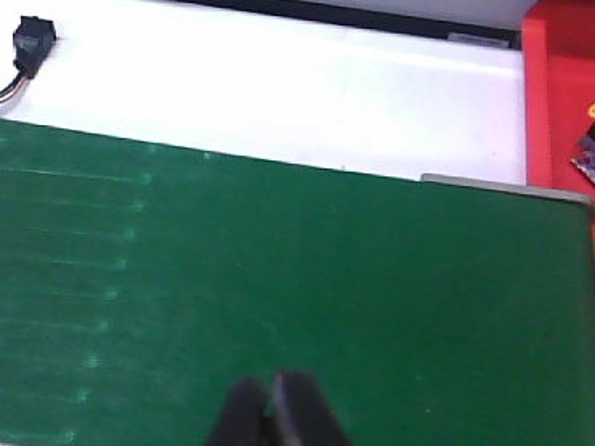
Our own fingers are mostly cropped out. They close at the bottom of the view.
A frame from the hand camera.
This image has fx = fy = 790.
1. What left/right and up/down correction puts the red tray at <581, 40> dead ahead of the jaws?
Right by 189 mm; up by 4 mm
2. to get to the small black connector at <36, 32>, which way does the gripper go and how far on each axis
Left by 145 mm; up by 9 mm; forward by 395 mm
3. What's the approach distance from the fingertips to the red tray at <581, 40>?
402 mm
